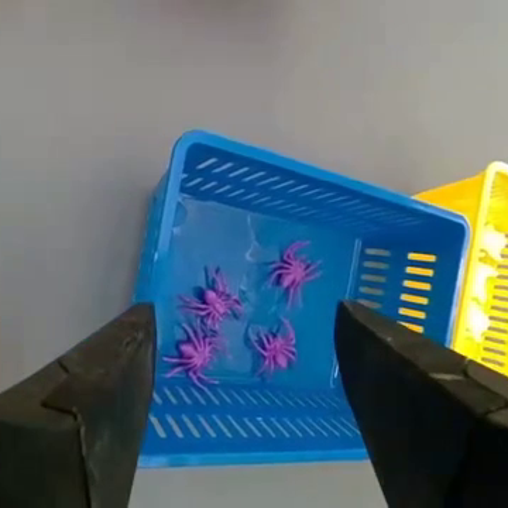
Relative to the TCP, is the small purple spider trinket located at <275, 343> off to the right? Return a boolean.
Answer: true
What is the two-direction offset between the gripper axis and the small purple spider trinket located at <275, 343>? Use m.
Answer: Aligning the claw with the small purple spider trinket located at <275, 343> in the gripper's frame takes 0.03 m to the right and 0.07 m down.
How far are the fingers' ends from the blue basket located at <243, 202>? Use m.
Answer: It's 0.11 m.
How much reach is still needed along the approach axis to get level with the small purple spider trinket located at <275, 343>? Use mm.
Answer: The small purple spider trinket located at <275, 343> is 107 mm ahead.
